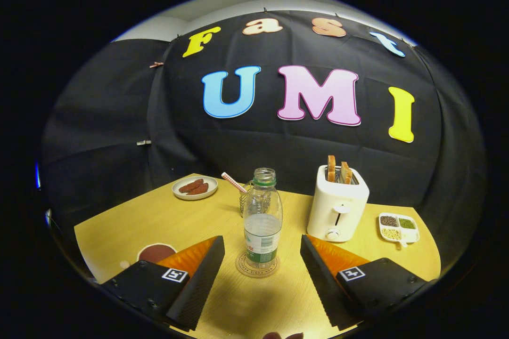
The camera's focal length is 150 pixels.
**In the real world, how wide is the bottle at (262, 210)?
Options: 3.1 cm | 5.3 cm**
5.3 cm

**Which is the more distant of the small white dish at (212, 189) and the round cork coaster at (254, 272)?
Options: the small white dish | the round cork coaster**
the small white dish

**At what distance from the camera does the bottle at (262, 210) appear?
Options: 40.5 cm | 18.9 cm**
18.9 cm

